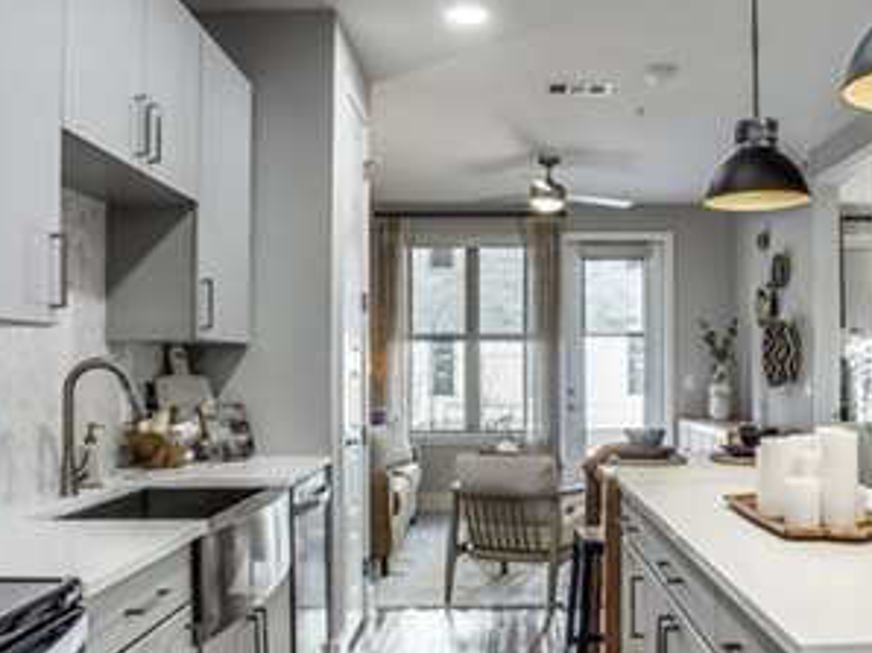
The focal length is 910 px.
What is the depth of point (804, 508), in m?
1.895
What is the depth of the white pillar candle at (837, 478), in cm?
192.8
